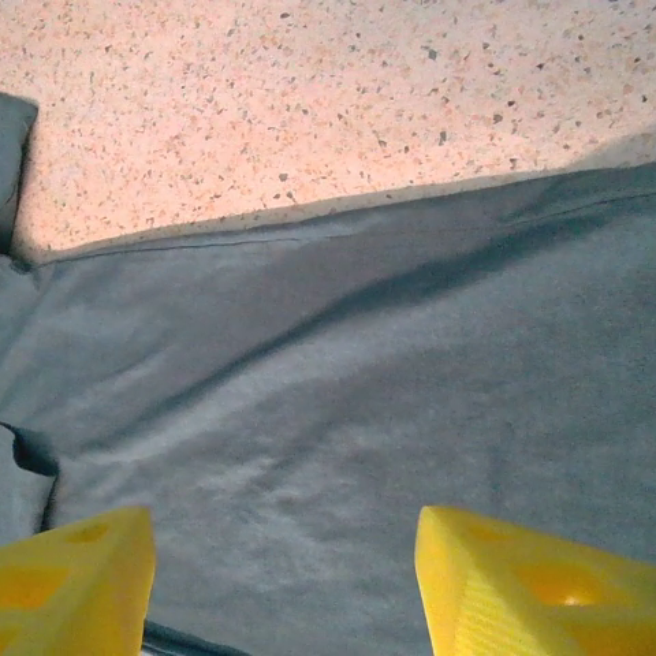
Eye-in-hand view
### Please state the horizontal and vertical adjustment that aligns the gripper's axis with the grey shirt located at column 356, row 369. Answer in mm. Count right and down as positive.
(+33, +46)

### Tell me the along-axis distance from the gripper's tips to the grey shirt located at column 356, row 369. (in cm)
13.6

